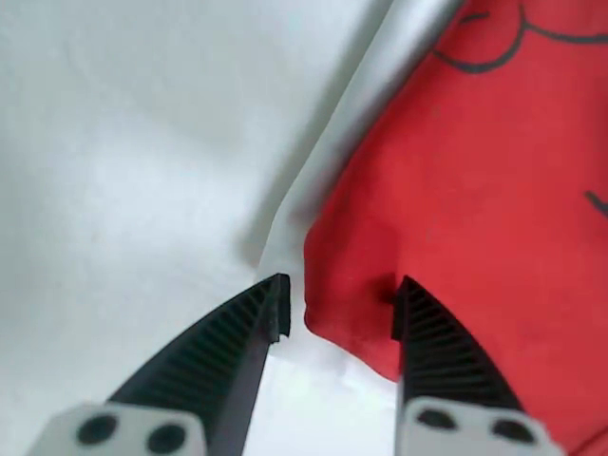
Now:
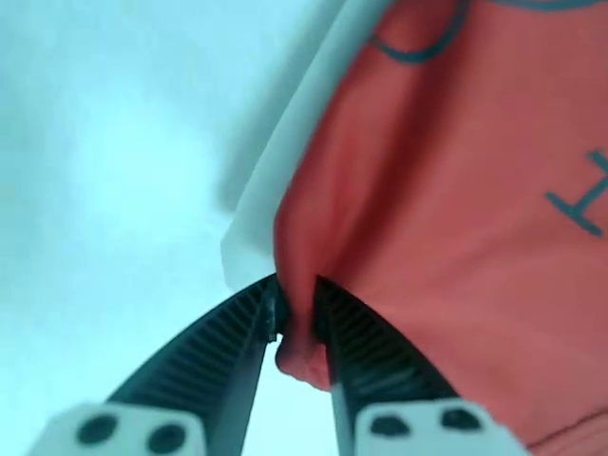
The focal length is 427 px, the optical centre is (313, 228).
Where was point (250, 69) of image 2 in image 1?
[256, 158]
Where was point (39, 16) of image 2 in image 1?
[64, 127]
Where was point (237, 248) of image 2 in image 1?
hidden
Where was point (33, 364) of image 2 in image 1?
hidden
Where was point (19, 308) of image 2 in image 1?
[48, 389]
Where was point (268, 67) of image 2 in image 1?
[272, 155]
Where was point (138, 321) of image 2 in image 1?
hidden
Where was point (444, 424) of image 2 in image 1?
on the gripper
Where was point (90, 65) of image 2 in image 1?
[113, 165]
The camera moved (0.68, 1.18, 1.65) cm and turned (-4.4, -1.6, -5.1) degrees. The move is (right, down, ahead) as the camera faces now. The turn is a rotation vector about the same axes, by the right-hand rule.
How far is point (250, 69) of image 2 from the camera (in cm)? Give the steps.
Same point in image 1: (256, 158)
Lens distortion: small
Without the rotation = (256, 158) rotated by (4.4, 1.6, 5.1) degrees = (275, 120)
Disparity in y = 120 - 69 = 51 px
Pixels from centre = 120 - 228 = -108 px
Depth = (focal length × move down - pixels from centre × move ahead) / disparity = (427 × 1.18 - (-108) × 1.65) / 51 = (503.86 - (-178.2)) / 51 = 682.06 / 51 = 13.4 cm
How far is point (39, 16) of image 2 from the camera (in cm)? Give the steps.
Same point in image 1: (64, 127)
Lens distortion: small
Without the rotation = (64, 127) rotated by (4.4, 1.6, 5.1) degrees = (86, 72)
Disparity in y = 72 - 16 = 56 px
Pixels from centre = 72 - 228 = -156 px
Depth = (focal length × move down - pixels from centre × move ahead) / disparity = (427 × 1.18 - (-156) × 1.65) / 56 = (503.86 - (-257.4)) / 56 = 761.26 / 56 = 13.6 cm
